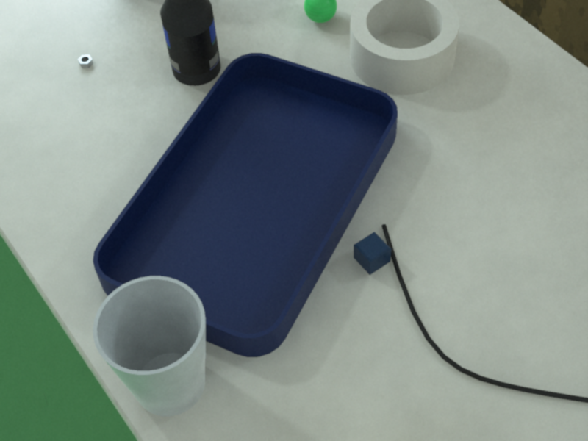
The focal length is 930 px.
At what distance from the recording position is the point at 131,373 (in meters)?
0.653

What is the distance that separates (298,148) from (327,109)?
5.8cm

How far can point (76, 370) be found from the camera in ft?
5.031

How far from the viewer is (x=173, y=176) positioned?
87.8 centimetres

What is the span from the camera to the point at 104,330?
69.0cm

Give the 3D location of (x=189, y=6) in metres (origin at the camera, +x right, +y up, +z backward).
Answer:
(-0.098, 0.202, -0.878)

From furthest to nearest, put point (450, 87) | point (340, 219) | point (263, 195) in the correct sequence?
1. point (450, 87)
2. point (263, 195)
3. point (340, 219)

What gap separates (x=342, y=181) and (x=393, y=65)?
0.422 feet

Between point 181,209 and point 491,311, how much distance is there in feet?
0.958

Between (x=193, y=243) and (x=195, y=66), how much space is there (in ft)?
0.653

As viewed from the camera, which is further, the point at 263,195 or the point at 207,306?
the point at 263,195

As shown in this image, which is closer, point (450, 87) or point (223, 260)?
point (223, 260)

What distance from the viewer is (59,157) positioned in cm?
90.2

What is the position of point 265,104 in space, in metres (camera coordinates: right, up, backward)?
(-0.028, 0.116, -0.927)

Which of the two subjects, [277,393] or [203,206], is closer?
[277,393]

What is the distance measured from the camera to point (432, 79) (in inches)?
36.26

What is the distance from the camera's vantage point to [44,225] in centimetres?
85.5

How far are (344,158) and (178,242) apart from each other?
0.580 feet

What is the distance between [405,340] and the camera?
77.0cm

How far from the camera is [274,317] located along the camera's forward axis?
785 millimetres

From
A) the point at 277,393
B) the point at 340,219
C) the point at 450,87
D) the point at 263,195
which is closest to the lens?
the point at 277,393

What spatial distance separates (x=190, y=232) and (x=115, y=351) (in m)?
0.163

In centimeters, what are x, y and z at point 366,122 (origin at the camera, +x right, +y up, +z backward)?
(7.1, 9.6, -90.7)
